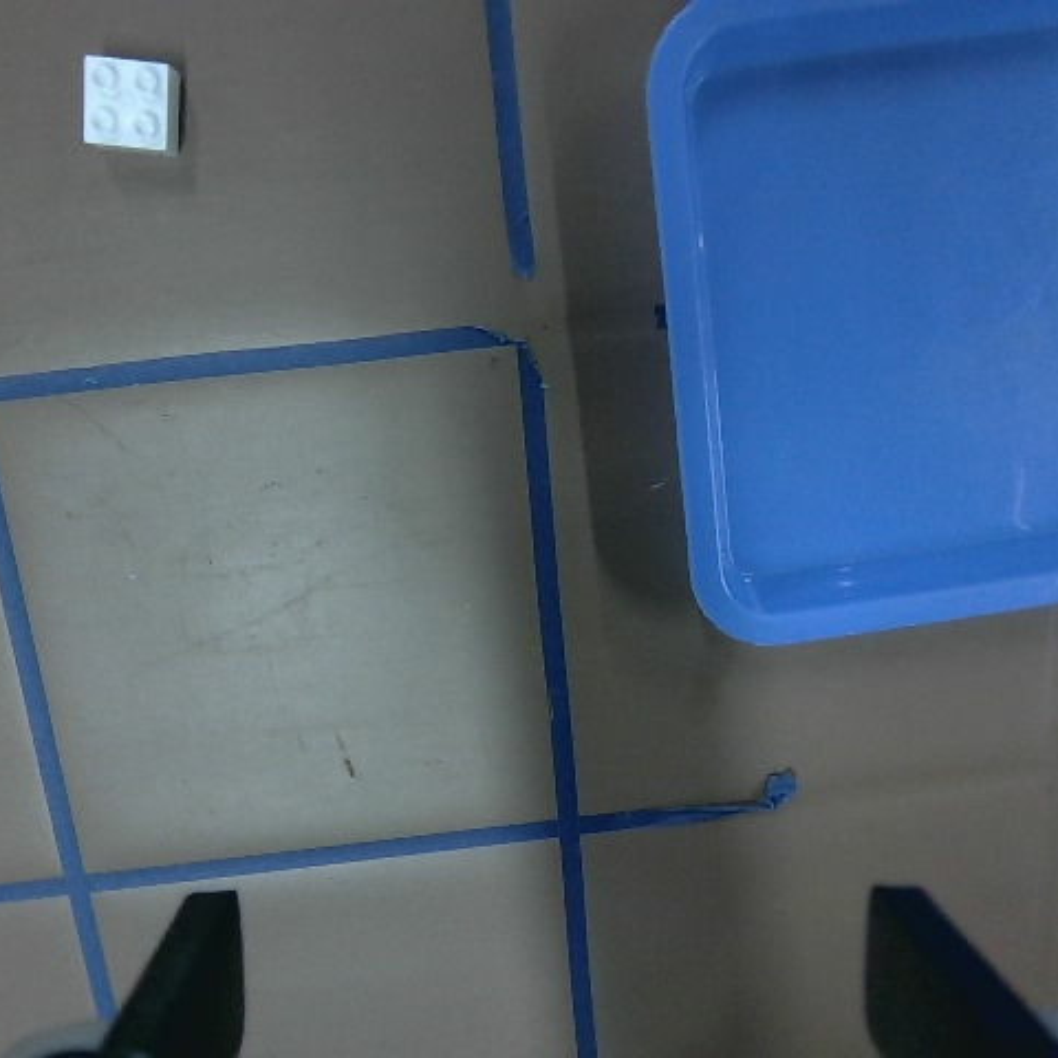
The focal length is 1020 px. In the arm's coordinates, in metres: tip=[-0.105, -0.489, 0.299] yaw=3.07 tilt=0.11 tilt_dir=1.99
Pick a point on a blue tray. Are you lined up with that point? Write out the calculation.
Blue tray: pixel (918, 199)
Spot straight below the gripper: (475, 519)
Error right in the image ≈ 0.192 m
Error up in the image ≈ 0.134 m
Image right, in the arm's axes = (cos(yaw), sin(yaw)) = (cos(3.07), sin(3.07)) = (-0.997, 0.072)
Image up, in the arm's axes = (-sin(yaw), cos(yaw)) = (-0.072, -0.997)
Move = error right × image right + error up × image up = 0.192 × (-0.997, 0.072) + 0.134 × (-0.072, -0.997) = (-0.201, -0.120) m
Goal = tip + move = (-0.105, -0.489) + (-0.201, -0.120) = (-0.306, -0.609) m
Length of the move = √((-0.201)² + (-0.120)²) = 0.234 m
Lined up (within 0.02 m)? 0.234 ≥ 0.02, so no
